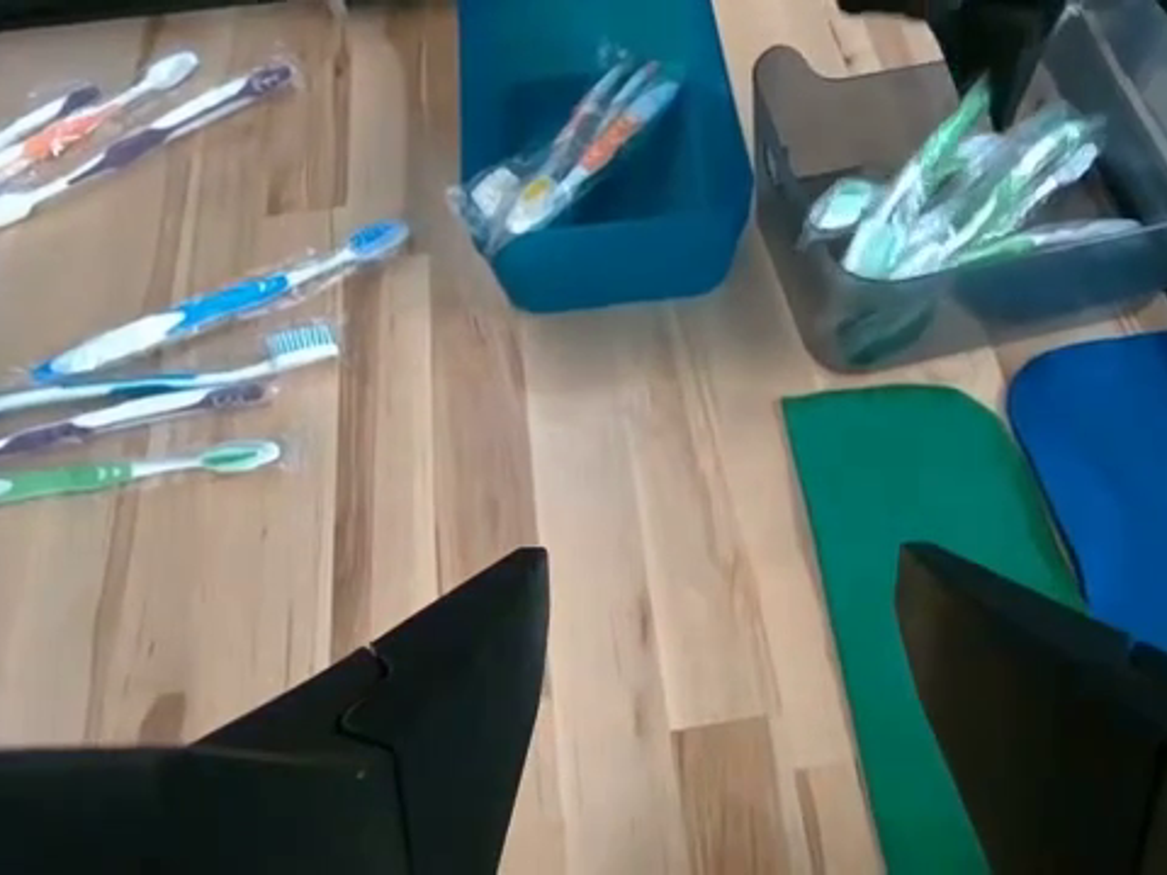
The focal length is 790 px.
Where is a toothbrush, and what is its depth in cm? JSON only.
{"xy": [380, 239], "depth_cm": 40.3}
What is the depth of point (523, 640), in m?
0.09
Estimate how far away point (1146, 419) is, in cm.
35.3
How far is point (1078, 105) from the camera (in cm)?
41.0
